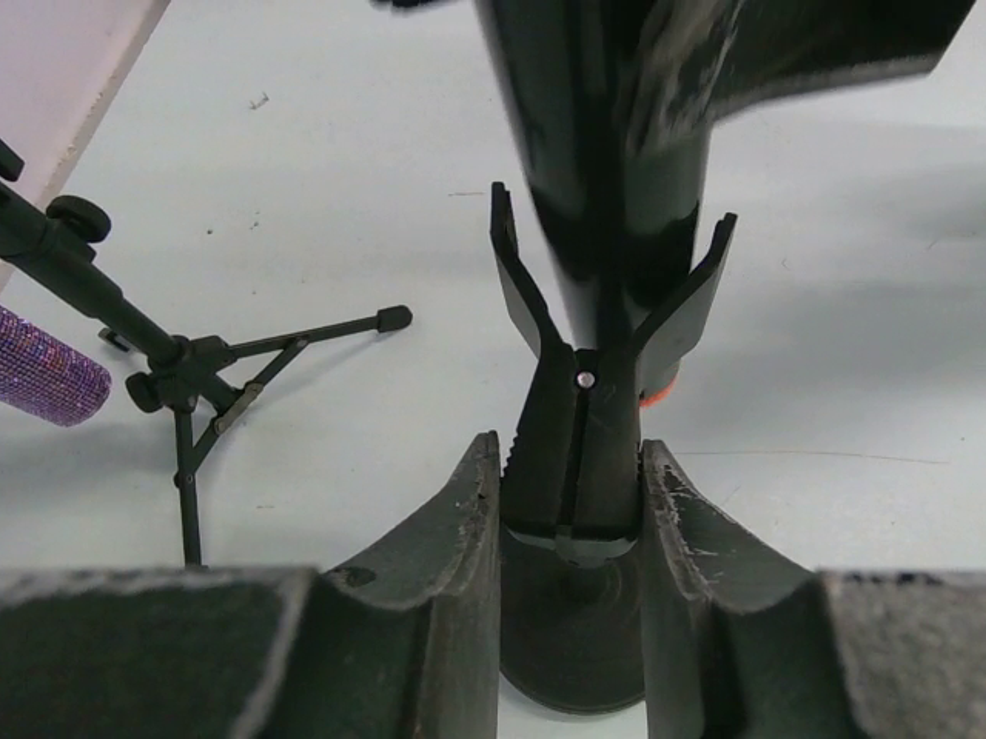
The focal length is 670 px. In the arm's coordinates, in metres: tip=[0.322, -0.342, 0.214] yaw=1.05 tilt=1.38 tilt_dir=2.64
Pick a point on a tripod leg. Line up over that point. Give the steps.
Tripod leg: pixel (187, 461)
Where the gripper would land: (581, 455)
Error right in the picture ≈ -0.221 m
Error up in the picture ≈ 0.068 m
Picture right, in the arm's axes = (cos(yaw), sin(yaw)) = (cos(1.05), sin(1.05)) = (0.498, 0.867)
Picture up, in the arm's axes = (-sin(yaw), cos(yaw)) = (-0.867, 0.498)
Move = error right × picture right + error up × picture up = -0.221 × (0.498, 0.867) + 0.068 × (-0.867, 0.498) = (-0.169, -0.158) m
New position = tip + move = (0.322, -0.342) + (-0.169, -0.158) = (0.153, -0.500) m
Distance to move = √((-0.169)² + (-0.158)²) = 0.231 m
Lined up already (within 0.02 m)? 0.231 ≥ 0.02, so no
